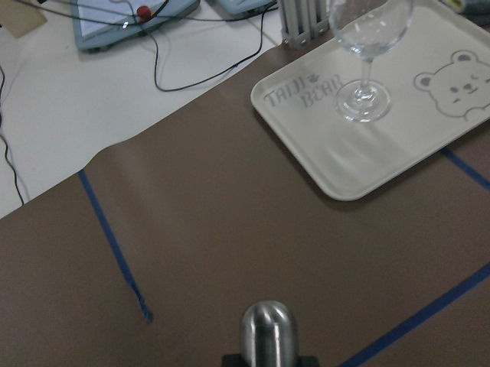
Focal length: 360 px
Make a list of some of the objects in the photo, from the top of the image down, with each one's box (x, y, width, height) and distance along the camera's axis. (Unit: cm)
1. white tray: [251, 0, 239, 200], 45.5 cm
2. light blue device: [70, 0, 130, 52], 71.2 cm
3. brown cardboard piece: [0, 47, 490, 320], 43.9 cm

